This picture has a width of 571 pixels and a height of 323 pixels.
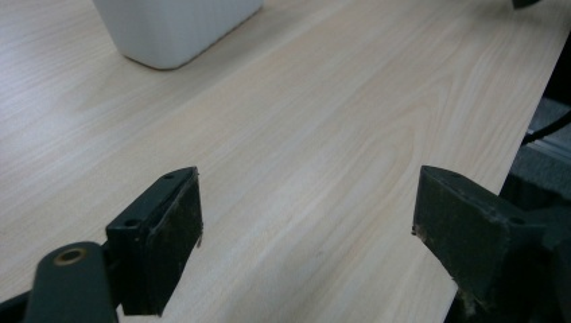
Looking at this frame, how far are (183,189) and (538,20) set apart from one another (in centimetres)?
38.8

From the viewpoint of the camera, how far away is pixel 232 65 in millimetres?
235

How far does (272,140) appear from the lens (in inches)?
7.35

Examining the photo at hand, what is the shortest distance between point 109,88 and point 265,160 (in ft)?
0.44

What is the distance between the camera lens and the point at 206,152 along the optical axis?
0.587 feet

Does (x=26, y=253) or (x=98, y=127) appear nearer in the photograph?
(x=26, y=253)

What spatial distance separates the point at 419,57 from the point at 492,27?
106 millimetres

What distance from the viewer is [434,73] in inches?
9.30

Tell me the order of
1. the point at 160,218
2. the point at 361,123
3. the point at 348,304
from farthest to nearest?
the point at 361,123 > the point at 348,304 > the point at 160,218

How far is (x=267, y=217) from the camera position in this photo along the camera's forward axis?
0.15m

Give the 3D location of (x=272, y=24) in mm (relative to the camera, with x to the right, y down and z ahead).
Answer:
(-12, -130, 277)

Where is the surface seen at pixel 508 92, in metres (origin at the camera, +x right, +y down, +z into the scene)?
(0.172, -0.054, 0.224)

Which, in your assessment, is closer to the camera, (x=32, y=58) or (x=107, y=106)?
(x=107, y=106)

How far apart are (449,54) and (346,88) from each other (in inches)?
4.31

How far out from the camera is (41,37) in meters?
0.25

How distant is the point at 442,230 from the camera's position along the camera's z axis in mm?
84

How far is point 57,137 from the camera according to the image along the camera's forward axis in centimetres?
18.3

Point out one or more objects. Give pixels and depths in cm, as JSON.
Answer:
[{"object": "white bin", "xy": [175, 30], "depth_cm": 20.7}]
